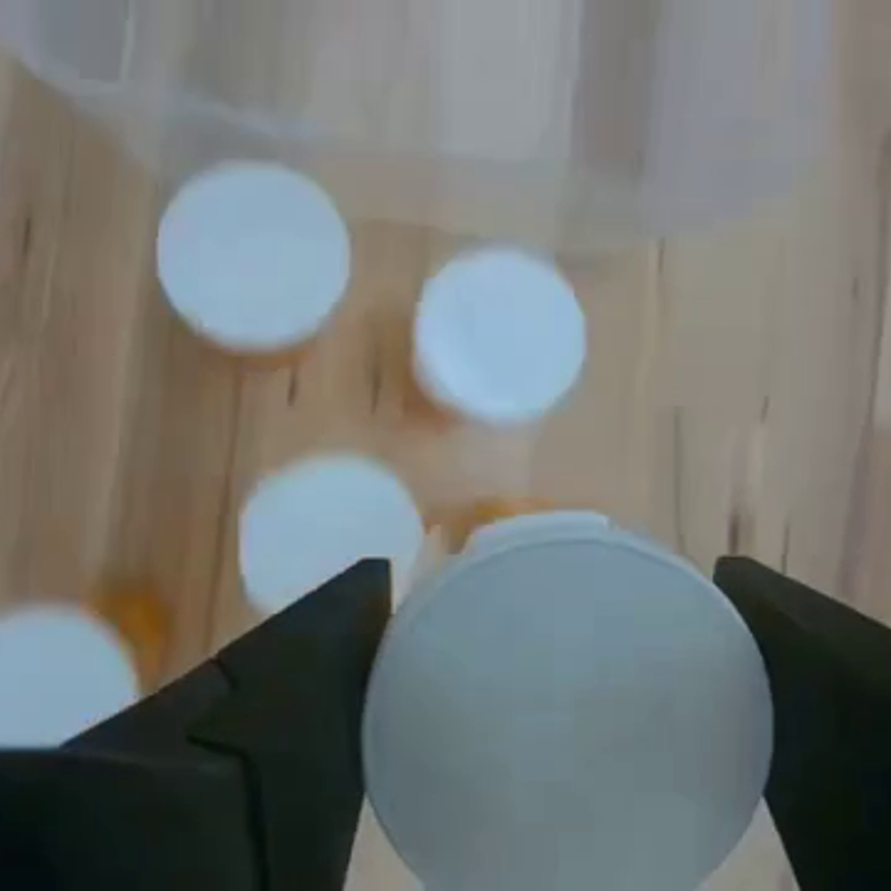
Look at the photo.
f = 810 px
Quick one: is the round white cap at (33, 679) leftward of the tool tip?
yes

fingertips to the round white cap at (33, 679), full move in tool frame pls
left by 4.3in; down by 2.2in; forward by 2.1in

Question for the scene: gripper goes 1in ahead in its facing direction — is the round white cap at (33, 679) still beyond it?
yes

